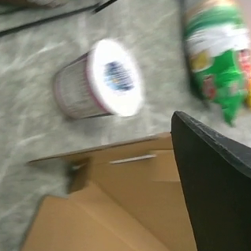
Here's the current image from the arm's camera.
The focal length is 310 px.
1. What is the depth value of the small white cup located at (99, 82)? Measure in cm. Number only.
25.9
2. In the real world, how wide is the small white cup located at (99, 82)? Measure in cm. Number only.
8.8
